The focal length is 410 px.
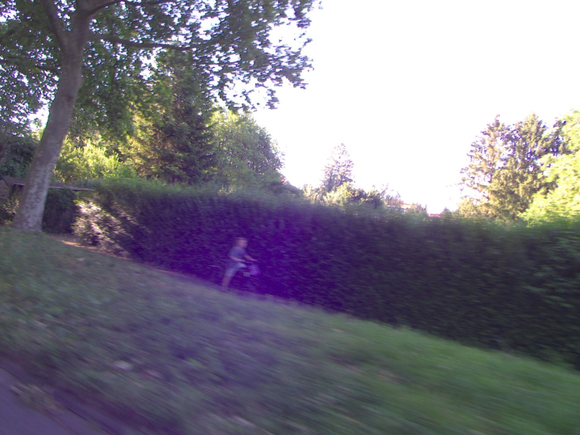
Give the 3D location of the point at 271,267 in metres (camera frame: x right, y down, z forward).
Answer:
(-0.56, 1.46, 12.22)

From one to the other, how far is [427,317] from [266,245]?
15.4 ft

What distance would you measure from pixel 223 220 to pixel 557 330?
352 inches

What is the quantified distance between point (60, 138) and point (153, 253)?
15.9 ft

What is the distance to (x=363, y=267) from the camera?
1028 centimetres

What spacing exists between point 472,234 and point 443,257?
95cm

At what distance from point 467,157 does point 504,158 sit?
180 inches

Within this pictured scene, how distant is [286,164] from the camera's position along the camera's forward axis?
77201 millimetres

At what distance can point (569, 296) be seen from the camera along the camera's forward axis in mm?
8100

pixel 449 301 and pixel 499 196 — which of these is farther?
pixel 499 196

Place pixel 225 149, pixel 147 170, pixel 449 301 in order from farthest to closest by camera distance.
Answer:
pixel 225 149 > pixel 147 170 > pixel 449 301

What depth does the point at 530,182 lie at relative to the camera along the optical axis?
5190 cm

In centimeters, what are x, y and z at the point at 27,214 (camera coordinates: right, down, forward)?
(-693, -7, 1063)

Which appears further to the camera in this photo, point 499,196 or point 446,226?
point 499,196

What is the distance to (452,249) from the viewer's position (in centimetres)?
927

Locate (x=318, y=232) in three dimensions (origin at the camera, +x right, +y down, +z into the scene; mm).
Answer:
(769, 385, 11007)

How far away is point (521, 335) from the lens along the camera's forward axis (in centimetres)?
843

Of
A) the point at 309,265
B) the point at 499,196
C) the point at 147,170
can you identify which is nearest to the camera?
the point at 309,265

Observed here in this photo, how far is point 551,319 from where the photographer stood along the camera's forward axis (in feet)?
27.1

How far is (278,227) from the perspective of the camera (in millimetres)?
11793

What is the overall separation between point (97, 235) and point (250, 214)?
7.15 meters

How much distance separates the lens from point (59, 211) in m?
19.7

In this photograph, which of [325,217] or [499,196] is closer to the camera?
[325,217]
